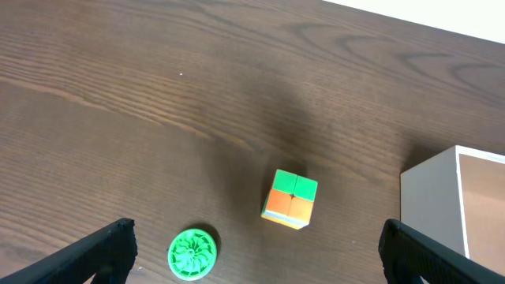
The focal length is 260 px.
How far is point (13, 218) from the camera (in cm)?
29.7
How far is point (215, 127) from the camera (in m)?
0.365
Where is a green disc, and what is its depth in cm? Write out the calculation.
Pixel: (193, 249)
Endpoints: (175, 238), (208, 271)
Size in the image = sqrt((208 - 175)^2 + (271 - 238)^2) = 47 px
Real size ≈ 5.0 cm
Depth = focal length * real size / size in the image = 260 * 5.0 / 47 = 27.7 cm
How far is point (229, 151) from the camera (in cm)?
35.2
